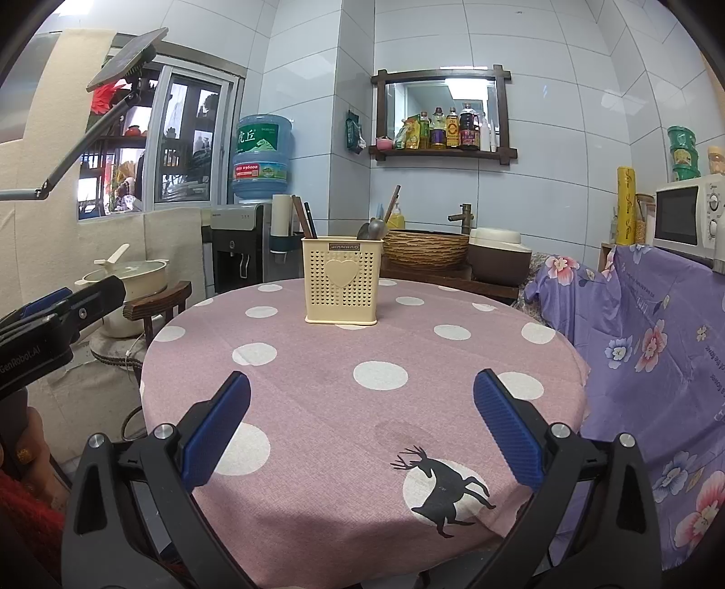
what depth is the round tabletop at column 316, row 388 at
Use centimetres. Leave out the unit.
31.0
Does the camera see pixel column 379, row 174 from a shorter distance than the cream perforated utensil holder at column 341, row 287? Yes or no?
No
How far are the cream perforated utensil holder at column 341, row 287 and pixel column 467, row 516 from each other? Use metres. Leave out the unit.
0.406
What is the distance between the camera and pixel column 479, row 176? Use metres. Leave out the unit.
1.207
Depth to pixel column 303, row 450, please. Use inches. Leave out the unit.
8.4
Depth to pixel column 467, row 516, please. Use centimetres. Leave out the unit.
14.4
